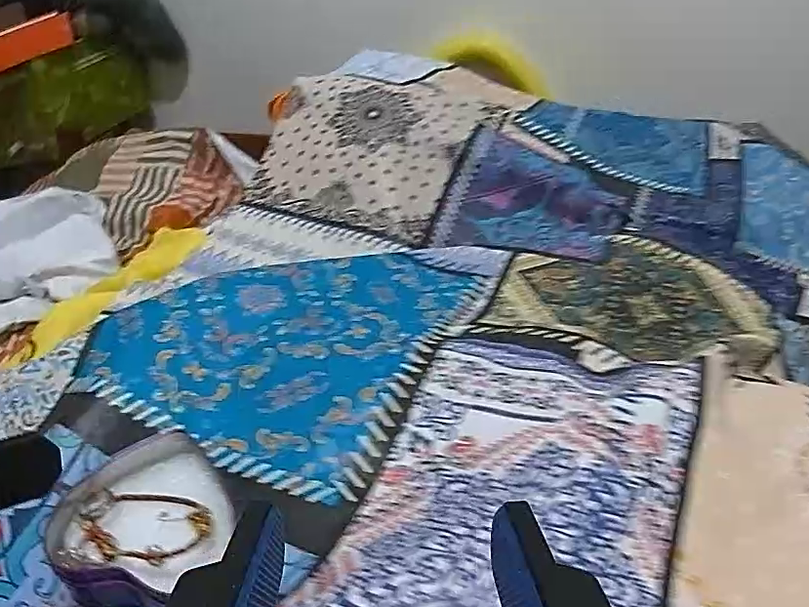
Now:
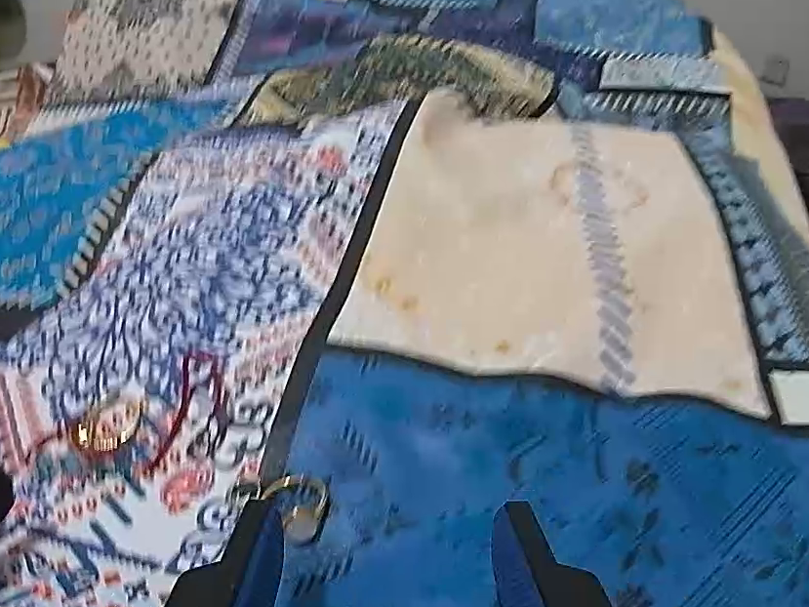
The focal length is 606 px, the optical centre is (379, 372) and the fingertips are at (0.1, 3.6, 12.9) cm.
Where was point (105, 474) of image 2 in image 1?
out of view
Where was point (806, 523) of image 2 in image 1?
out of view
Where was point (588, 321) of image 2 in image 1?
out of view
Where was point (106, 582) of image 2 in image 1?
out of view
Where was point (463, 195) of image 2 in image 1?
[741, 482]
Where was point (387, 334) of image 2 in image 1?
out of view
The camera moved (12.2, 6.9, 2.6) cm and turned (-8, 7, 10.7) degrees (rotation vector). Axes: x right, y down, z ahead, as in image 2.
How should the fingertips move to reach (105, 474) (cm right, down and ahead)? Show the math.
Same point in image 1: out of view, so can't triangulate
Depth ~ 17.3 cm
Right of the camera ~ -8.5 cm
Down from the camera ~ 3.2 cm
From the fingertips = (right, down, depth) - fingertips = (-8.5, 3.2, 17.3) - (0.1, 3.6, 12.9) = (-8.6, -0.4, 4.4) cm
Between the fingers? no
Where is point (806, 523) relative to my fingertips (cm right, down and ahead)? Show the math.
Same point in image 1: out of view, so can't triangulate
Depth ~ 15.4 cm
Right of the camera ~ 13.7 cm
Down from the camera ~ 4.9 cm
From the fingertips = (right, down, depth) - fingertips = (13.7, 4.9, 15.4) - (0.1, 3.6, 12.9) = (13.6, 1.3, 2.5) cm
Between the fingers? no
